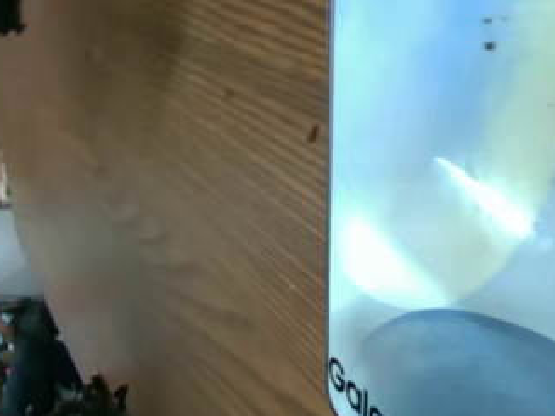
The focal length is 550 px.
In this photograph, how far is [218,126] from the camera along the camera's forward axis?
189 mm

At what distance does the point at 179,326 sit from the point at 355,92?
0.595ft

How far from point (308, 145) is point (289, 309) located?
0.05 meters

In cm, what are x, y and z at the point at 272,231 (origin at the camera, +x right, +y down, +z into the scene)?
(-0.1, 0.7, 17.0)

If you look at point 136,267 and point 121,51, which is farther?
point 136,267

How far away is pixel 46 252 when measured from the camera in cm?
55.6

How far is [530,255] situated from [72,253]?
1.373 ft

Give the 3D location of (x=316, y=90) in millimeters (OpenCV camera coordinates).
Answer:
(10, -29, 138)

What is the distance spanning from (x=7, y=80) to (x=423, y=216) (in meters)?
0.58

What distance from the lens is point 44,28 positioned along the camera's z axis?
0.38 m

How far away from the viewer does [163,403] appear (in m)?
0.31

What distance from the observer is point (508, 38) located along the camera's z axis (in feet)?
0.26

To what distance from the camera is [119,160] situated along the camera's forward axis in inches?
11.51

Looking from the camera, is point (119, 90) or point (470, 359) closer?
point (470, 359)

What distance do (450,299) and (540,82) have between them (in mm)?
42

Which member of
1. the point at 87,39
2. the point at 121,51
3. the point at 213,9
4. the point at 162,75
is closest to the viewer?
the point at 213,9

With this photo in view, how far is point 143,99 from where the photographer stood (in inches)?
9.66

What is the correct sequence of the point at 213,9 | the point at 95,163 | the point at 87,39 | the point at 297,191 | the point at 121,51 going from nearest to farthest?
the point at 297,191 < the point at 213,9 < the point at 121,51 < the point at 87,39 < the point at 95,163

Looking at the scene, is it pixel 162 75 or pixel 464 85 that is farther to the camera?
pixel 162 75

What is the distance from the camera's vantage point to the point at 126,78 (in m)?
0.26

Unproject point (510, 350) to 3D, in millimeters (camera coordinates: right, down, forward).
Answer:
(38, 24, 86)

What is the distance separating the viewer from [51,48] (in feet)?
1.25

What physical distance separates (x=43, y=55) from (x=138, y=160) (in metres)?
0.19
